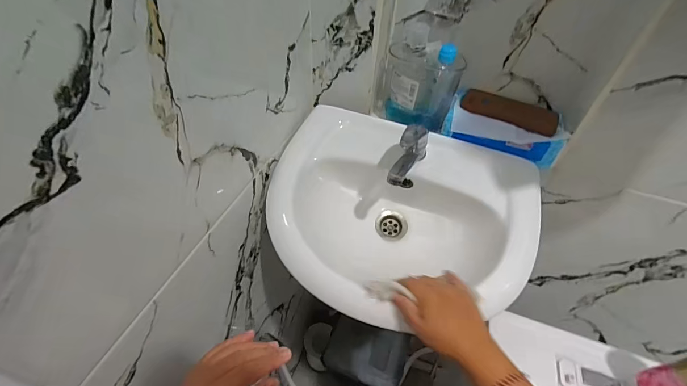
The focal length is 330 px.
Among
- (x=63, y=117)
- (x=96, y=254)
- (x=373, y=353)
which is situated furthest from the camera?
(x=373, y=353)

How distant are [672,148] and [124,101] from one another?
69.7cm

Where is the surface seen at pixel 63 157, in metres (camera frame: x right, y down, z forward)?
(-0.206, -0.026, 0.245)

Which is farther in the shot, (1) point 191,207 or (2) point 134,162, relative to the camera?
(1) point 191,207

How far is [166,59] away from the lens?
12.05 inches

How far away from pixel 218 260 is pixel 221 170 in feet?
0.480

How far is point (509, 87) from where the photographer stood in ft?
1.966

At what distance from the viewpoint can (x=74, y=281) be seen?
0.289 m

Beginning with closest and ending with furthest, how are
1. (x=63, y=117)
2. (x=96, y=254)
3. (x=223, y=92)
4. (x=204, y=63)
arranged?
(x=63, y=117), (x=96, y=254), (x=204, y=63), (x=223, y=92)

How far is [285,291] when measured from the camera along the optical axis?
86.2cm

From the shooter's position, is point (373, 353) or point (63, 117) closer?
point (63, 117)

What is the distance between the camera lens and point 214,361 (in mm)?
302

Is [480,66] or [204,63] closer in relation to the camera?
[204,63]

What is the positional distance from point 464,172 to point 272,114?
329 mm

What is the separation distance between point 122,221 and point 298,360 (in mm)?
1069

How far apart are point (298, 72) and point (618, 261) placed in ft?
2.347

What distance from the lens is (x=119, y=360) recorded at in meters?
0.360

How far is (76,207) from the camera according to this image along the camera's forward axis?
0.267 m

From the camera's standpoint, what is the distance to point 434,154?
1.890 ft

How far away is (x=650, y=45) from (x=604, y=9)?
9.3 cm

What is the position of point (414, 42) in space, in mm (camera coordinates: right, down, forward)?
(112, -239, 528)

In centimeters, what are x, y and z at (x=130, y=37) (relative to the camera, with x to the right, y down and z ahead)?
(-17.1, -12.5, 26.7)

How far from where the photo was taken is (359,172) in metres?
0.646
